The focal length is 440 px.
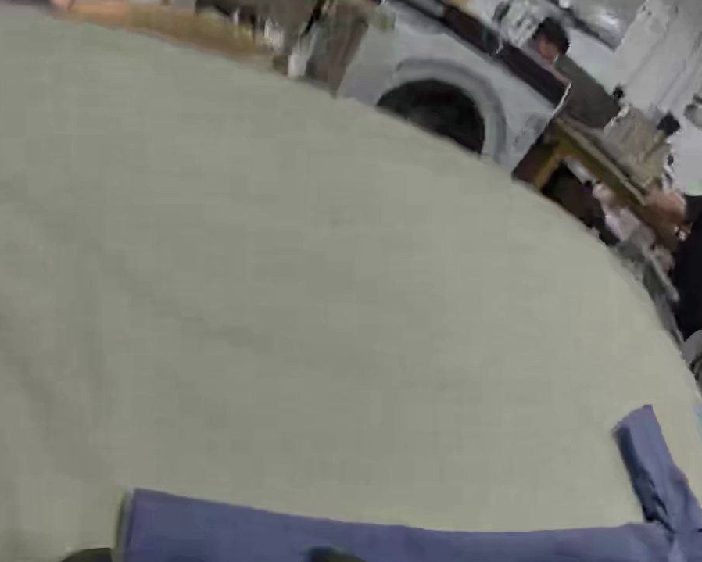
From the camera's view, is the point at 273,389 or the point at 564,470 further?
the point at 564,470

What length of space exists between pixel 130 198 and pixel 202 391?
0.369 feet

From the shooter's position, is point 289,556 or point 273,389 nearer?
point 289,556

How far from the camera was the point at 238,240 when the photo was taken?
0.732ft

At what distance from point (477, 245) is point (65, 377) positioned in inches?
12.81

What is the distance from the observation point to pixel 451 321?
0.907ft

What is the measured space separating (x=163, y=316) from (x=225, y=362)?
0.03m

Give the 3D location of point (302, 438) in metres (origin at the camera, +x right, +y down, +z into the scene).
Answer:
(-0.017, 0.062, 0.167)

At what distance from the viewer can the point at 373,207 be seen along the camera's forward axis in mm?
320

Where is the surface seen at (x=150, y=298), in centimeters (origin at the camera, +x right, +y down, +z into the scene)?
(-8.2, 0.6, 17.2)

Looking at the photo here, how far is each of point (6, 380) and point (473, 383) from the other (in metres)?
0.23

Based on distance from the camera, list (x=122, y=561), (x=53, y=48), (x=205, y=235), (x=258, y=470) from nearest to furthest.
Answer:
(x=122, y=561), (x=258, y=470), (x=205, y=235), (x=53, y=48)

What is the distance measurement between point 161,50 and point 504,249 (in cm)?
35.9

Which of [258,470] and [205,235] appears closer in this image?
[258,470]

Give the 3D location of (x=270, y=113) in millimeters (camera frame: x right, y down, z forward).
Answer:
(-59, -139, 351)

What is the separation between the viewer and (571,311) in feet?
1.33

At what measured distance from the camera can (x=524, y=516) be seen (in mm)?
209

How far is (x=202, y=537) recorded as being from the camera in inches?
4.71

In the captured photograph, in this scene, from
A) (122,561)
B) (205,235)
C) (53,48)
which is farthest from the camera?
(53,48)

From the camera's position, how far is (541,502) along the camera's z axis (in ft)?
0.73

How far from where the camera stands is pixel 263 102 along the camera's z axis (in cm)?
36.3

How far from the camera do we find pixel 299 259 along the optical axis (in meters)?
0.24

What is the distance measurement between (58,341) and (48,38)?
328 mm
